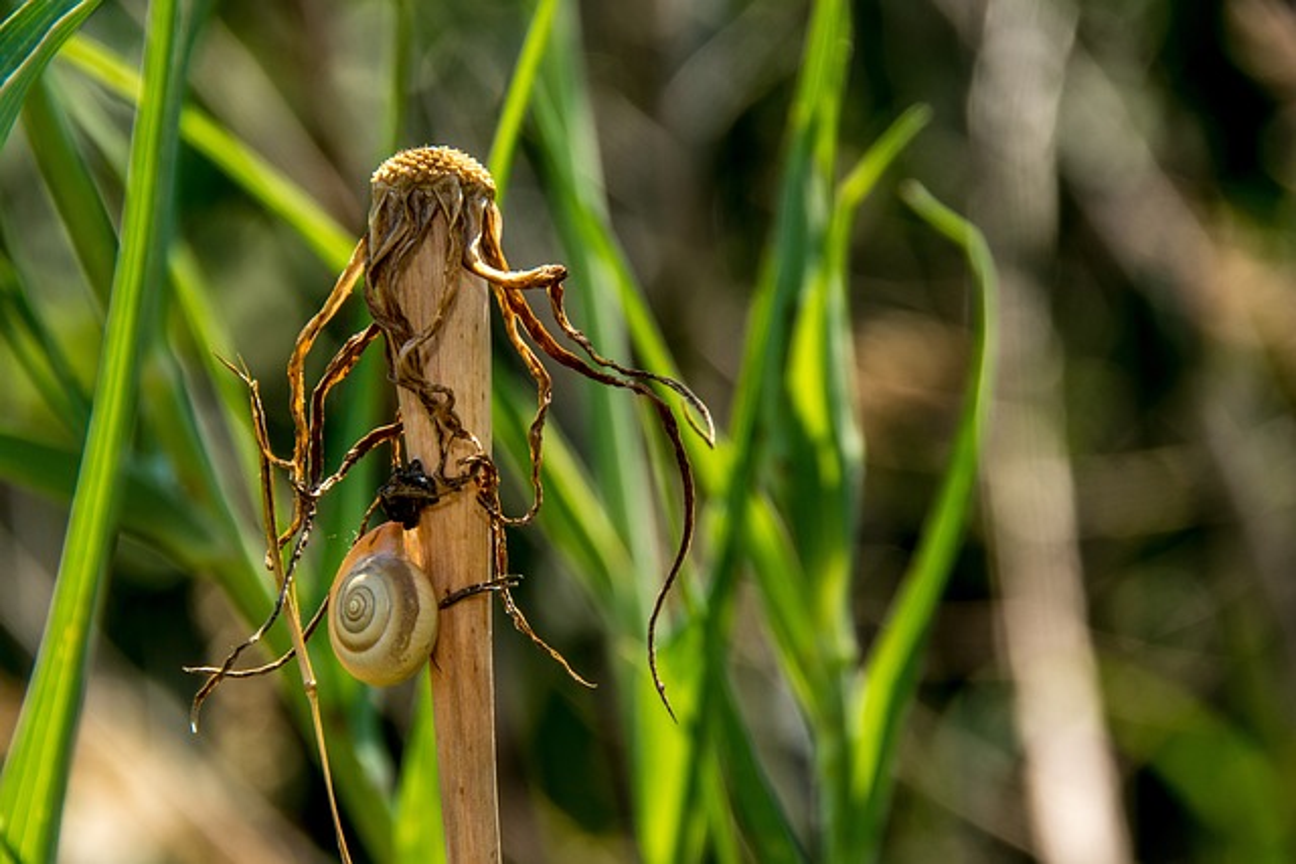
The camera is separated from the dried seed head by 24.2 centimetres.
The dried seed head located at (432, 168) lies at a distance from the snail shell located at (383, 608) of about 4.2 centimetres.
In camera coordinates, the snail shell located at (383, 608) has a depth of 23.4 centimetres.
